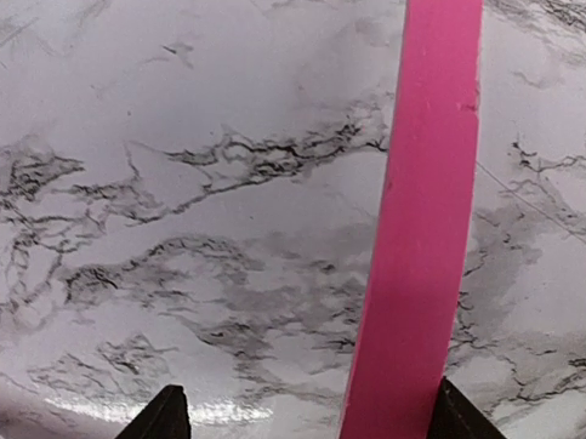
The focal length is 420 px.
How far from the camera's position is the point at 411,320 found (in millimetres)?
84

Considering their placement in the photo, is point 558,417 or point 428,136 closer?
point 428,136

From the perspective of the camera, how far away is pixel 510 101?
0.185 metres

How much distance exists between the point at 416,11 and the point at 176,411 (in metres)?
0.109

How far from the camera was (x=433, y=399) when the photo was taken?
8.4 cm

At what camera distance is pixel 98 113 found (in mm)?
169

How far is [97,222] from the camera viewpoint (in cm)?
16.7

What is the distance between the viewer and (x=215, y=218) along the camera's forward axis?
17.1 centimetres

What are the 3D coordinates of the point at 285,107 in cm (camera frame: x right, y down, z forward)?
(-0.3, -4.8, 17.6)

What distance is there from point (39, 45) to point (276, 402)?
0.201 metres

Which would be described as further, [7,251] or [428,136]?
[7,251]

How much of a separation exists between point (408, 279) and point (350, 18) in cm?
14.4

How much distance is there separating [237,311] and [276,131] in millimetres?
77

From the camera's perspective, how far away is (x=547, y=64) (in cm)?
18.9

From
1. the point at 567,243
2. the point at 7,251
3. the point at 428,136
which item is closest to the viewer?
the point at 428,136

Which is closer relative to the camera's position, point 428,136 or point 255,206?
point 428,136

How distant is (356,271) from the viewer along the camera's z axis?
17.5 centimetres

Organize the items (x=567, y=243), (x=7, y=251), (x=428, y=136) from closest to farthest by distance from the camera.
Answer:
1. (x=428, y=136)
2. (x=7, y=251)
3. (x=567, y=243)

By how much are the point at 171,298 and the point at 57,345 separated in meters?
0.060

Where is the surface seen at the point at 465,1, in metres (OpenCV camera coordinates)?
(0.042, -0.053, 0.087)

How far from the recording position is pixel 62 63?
169mm

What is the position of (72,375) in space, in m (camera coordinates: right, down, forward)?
(-0.099, 0.071, 0.163)

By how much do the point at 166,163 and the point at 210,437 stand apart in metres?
0.121
